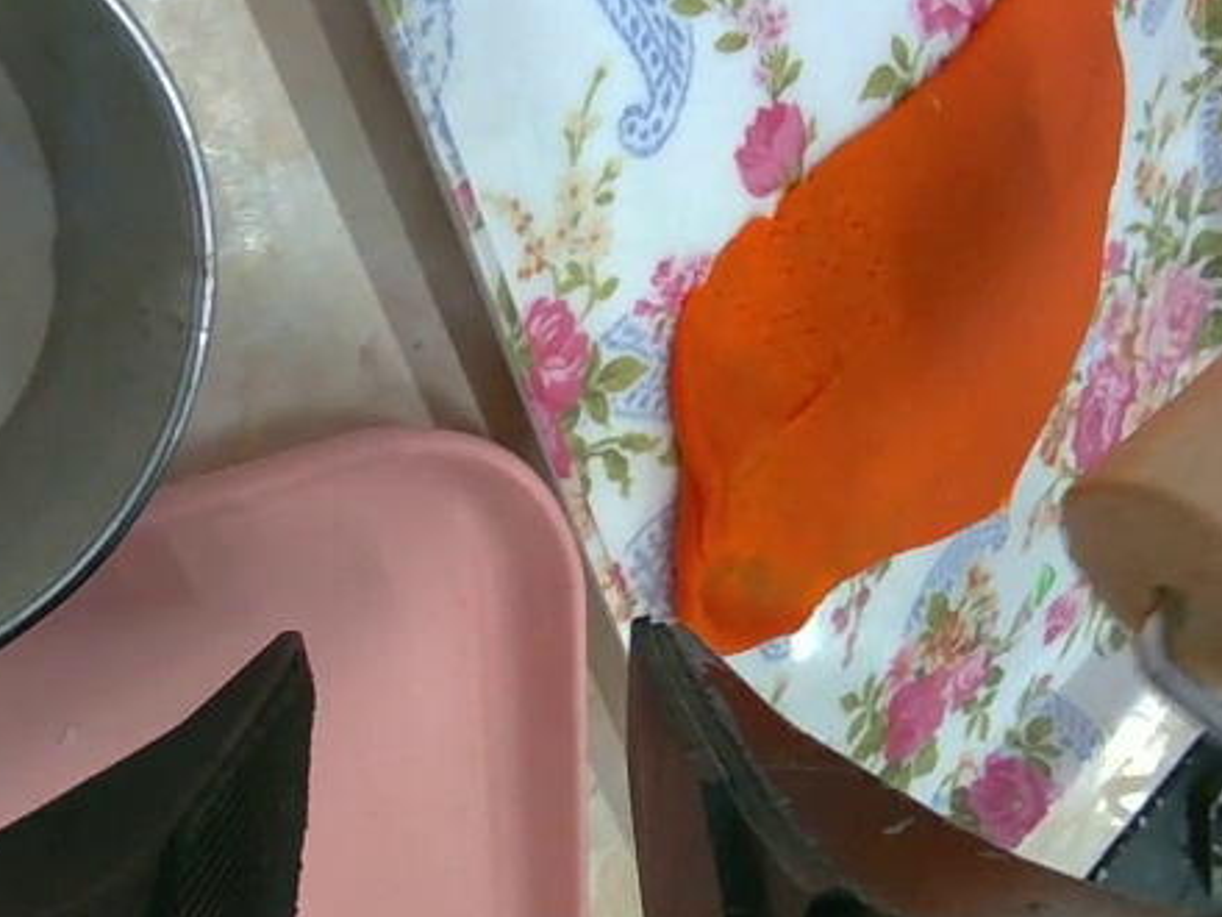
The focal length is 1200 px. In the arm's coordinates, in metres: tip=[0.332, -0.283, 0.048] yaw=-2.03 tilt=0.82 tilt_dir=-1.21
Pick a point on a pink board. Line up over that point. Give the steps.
Pink board: pixel (381, 540)
Going straight down, the gripper lands at: (364, 584)
Gap right in the picture ~ 0.003 m
Gap up in the picture ~ 0.006 m
Picture right, in the arm's axes = (cos(yaw), sin(yaw)) = (cos(-2.03), sin(-2.03)) = (-0.443, -0.896)
Picture up, in the arm's axes = (-sin(yaw), cos(yaw)) = (0.896, -0.443)
Move = gap right * picture right + gap up * picture up = 0.003 * (-0.443, -0.896) + 0.006 * (0.896, -0.443) = (0.004, -0.005) m
Goal = tip + move = (0.332, -0.283) + (0.004, -0.005) = (0.336, -0.288) m
Distance to move = sqrt(0.004**2 + (-0.005)**2) = 0.006 m
Lined up before the move (within 0.02 m)? 0.006 < 0.02, so yes
